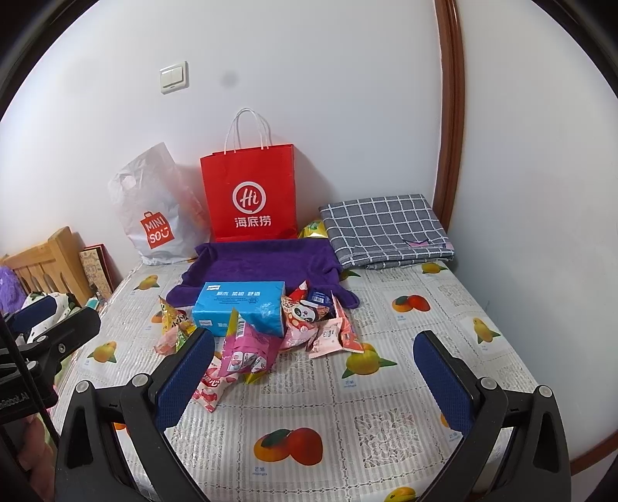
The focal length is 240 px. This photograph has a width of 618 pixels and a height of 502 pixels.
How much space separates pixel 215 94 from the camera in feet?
1.56

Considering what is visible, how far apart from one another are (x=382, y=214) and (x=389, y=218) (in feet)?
0.07

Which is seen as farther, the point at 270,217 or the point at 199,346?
the point at 270,217

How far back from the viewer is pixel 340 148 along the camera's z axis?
604 mm

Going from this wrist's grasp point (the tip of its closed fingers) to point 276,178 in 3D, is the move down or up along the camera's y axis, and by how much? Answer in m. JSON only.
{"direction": "up", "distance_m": 0.236}

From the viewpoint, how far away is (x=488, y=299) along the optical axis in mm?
529

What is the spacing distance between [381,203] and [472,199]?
28.2 centimetres

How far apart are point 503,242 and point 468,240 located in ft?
0.47

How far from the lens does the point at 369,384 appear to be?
0.30 m

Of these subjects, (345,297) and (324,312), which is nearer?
(324,312)

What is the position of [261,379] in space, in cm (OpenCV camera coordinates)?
(-7.5, 16.8, 30.7)

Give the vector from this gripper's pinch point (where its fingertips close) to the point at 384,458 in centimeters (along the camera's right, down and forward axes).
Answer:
(8.2, 19.5, 7.3)

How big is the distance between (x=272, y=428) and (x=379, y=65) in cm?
81.5

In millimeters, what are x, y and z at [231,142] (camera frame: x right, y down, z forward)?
(-224, -327, 560)

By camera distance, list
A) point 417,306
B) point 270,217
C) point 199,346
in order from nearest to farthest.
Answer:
1. point 199,346
2. point 417,306
3. point 270,217

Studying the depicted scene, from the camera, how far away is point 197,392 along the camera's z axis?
0.872 feet

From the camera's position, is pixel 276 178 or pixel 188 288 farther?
pixel 276 178

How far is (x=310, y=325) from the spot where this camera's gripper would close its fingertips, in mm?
230

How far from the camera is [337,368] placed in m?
0.33

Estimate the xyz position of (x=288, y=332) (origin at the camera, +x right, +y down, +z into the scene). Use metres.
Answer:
(-0.040, 0.108, 0.358)

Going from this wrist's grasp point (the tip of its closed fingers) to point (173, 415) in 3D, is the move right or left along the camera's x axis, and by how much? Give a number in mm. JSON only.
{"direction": "left", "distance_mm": 51}

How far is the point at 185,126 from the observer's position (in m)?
0.51

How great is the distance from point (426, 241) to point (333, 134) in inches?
15.25

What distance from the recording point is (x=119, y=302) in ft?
1.43

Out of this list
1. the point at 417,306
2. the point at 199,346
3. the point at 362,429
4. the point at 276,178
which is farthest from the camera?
the point at 276,178

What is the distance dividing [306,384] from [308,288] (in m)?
0.17

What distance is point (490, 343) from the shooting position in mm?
325
